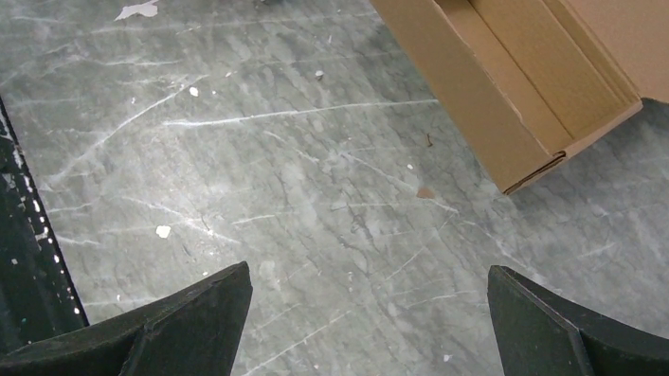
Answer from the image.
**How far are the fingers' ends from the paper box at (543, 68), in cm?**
22.7 centimetres

